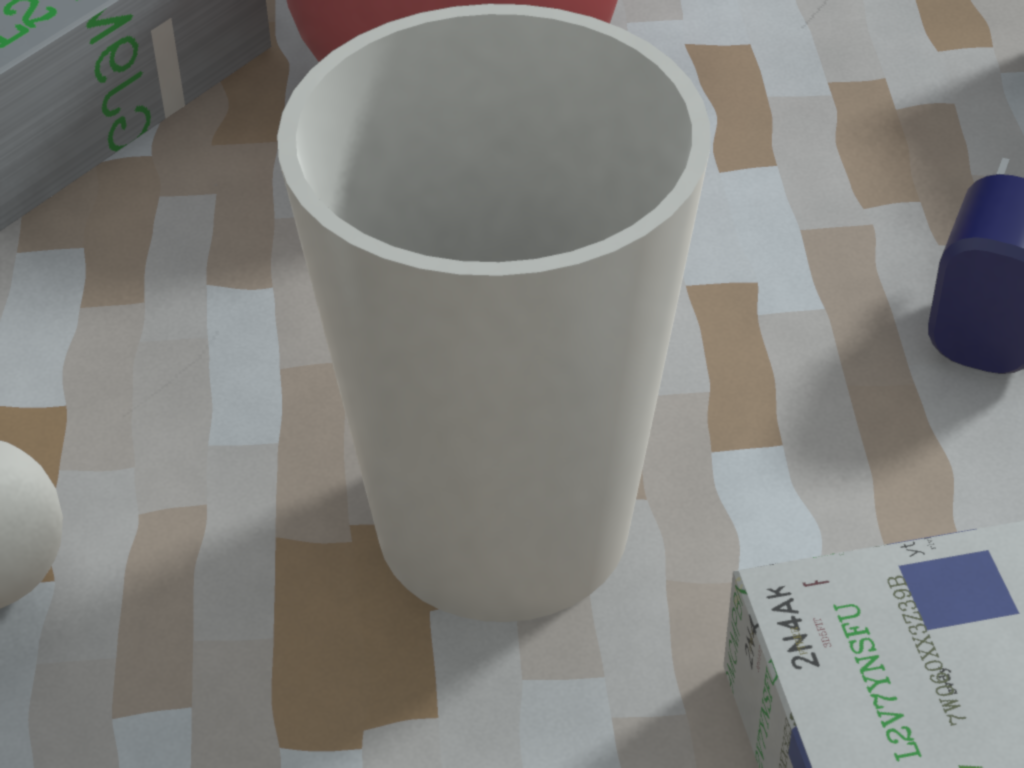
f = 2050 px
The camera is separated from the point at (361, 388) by 350 millimeters.
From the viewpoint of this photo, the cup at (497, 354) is 326 millimeters away.
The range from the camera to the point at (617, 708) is 375 millimeters.
